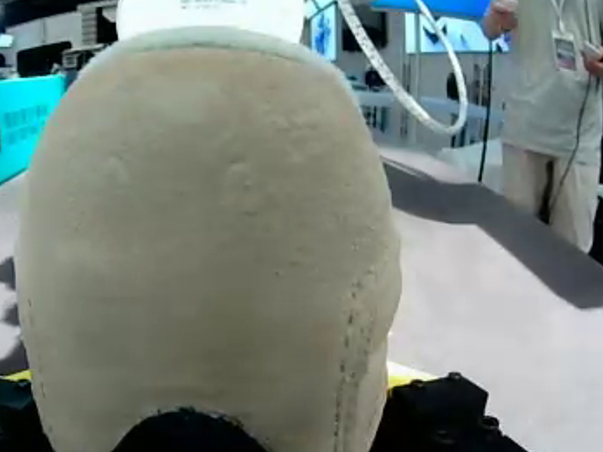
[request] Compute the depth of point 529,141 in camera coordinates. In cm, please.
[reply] 95.1
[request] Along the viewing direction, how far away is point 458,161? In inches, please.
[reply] 77.3
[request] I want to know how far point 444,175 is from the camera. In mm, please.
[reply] 475
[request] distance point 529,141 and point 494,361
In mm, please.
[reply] 1051
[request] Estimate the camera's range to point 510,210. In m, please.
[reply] 0.364
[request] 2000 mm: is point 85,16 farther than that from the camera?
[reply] Yes
